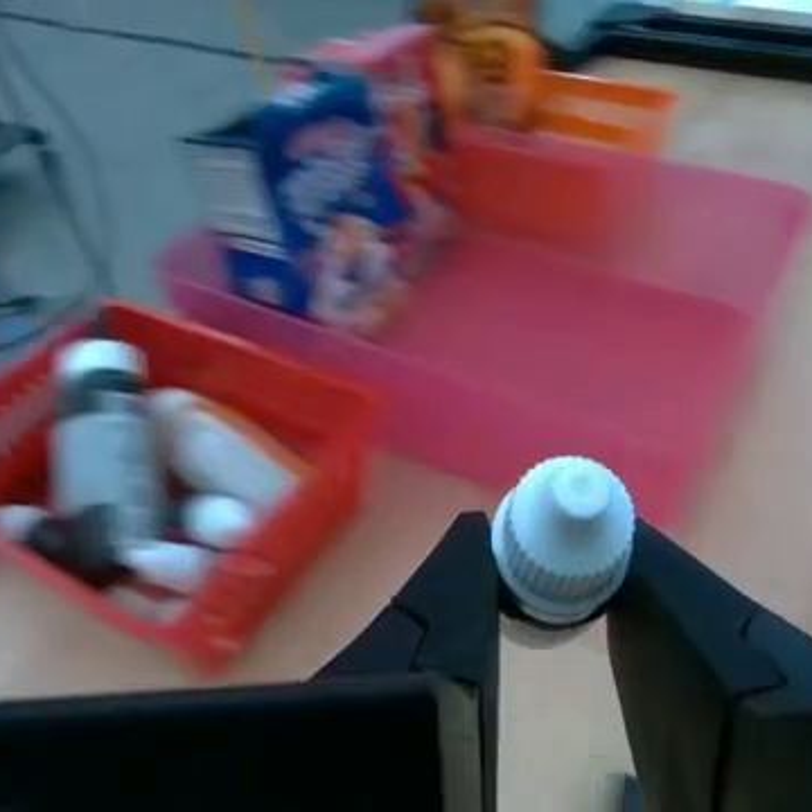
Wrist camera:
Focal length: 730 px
Estimate the small white-capped bottle located at column 562, row 537's real width, not how big it looks in the image. Give it in m. Reply in plain English. Approximately 0.019 m.
So how far away from us is the small white-capped bottle located at column 562, row 537 in this picture? Give it in m. Reply in plain English. The depth is 0.080 m.
